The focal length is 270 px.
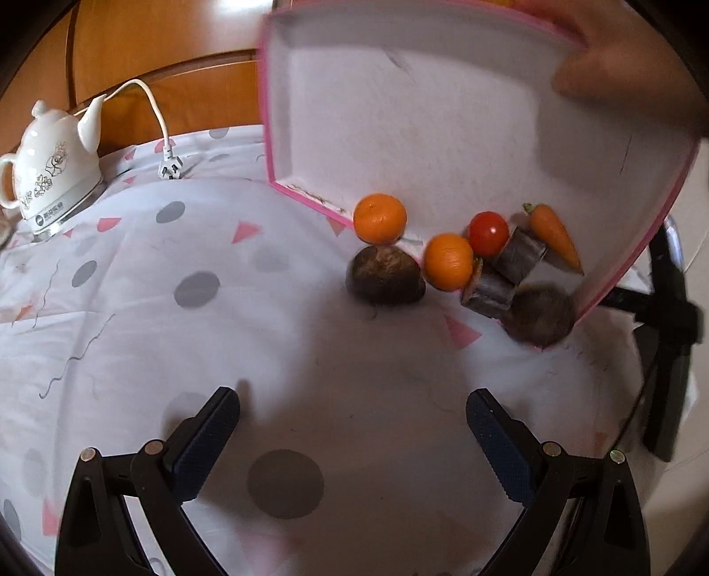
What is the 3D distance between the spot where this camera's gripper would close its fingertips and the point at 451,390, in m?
0.054

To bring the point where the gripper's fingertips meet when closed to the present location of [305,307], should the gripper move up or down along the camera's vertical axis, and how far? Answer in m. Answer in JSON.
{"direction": "up", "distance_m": 0.035}

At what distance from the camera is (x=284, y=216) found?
0.704ft

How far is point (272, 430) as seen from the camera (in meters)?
0.105

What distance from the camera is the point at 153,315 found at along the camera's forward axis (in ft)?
0.427

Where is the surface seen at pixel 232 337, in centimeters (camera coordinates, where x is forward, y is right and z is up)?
(13.1, -6.2, -1.5)

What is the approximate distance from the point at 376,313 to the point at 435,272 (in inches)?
1.80

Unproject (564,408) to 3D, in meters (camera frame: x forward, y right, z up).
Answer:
(0.130, 0.140, -0.066)

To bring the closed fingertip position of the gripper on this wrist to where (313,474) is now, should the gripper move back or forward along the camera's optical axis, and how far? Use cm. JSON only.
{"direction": "back", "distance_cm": 3.5}

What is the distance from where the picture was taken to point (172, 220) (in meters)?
0.190

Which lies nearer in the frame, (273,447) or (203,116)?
(273,447)

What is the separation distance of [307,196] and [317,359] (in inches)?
6.34

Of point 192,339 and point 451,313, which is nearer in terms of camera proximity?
point 192,339

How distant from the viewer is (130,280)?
0.144 m

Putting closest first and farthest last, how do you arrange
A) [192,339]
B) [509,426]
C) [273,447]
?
[509,426], [273,447], [192,339]

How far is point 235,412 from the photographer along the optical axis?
10.2 centimetres

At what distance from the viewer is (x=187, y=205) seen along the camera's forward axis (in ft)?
0.638

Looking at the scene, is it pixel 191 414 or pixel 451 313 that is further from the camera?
pixel 451 313

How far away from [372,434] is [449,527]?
5.8 centimetres

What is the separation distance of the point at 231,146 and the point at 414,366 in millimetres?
376

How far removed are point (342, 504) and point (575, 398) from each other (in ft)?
0.551

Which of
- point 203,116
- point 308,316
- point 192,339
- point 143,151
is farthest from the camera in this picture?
point 203,116

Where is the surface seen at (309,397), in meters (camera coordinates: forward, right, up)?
(0.119, -0.020, -0.040)

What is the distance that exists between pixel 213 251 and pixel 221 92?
0.319m

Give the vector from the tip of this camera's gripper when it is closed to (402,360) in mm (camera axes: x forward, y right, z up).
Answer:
(11, 27, 7)

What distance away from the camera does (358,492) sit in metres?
0.093

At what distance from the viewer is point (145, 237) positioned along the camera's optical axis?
0.571 feet
